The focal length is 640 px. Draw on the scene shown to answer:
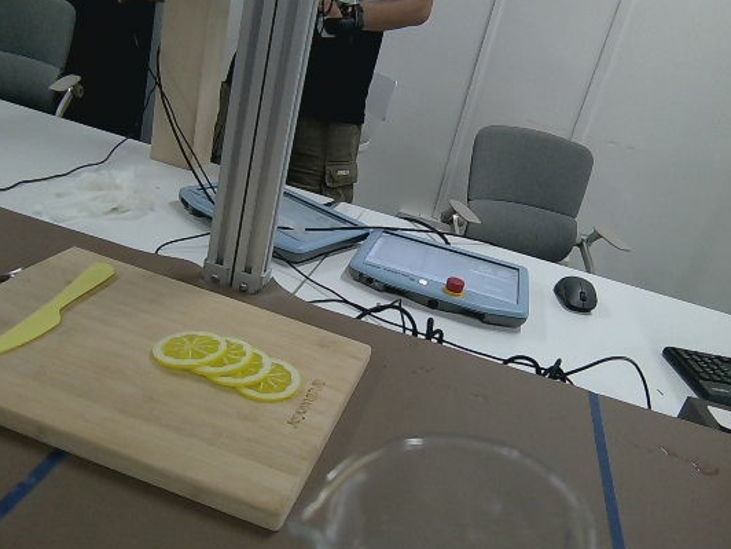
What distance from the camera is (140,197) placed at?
1.127 m

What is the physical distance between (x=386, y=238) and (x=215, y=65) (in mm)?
529

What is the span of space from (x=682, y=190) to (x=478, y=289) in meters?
1.727

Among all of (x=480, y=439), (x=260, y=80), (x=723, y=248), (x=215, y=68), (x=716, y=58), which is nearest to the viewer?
(x=480, y=439)

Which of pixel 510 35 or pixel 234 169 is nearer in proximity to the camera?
pixel 234 169

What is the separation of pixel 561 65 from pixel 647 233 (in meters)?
0.741

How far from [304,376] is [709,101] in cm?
225.8

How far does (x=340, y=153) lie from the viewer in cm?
164.4

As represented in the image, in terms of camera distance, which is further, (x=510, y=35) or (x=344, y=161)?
(x=510, y=35)

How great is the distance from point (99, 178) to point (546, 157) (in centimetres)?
147.5

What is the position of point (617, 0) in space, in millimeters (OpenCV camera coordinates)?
(880, -955, 2195)

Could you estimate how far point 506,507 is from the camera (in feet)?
1.576

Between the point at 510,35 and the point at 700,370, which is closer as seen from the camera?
the point at 700,370

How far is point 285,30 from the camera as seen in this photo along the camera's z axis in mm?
576

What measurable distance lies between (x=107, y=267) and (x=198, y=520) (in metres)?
0.312

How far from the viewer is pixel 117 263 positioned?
25.56 inches

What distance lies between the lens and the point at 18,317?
53.2 centimetres

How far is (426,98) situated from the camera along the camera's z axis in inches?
96.90

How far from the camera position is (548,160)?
2104mm

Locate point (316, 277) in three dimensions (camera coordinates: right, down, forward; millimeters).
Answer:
(-77, 4, 1009)

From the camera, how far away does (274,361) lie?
55.0 centimetres

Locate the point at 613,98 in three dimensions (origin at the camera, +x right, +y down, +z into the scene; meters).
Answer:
(0.913, -0.648, 2.316)

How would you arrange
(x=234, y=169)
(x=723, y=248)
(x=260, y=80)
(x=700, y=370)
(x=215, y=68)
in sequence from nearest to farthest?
(x=260, y=80) < (x=234, y=169) < (x=700, y=370) < (x=215, y=68) < (x=723, y=248)
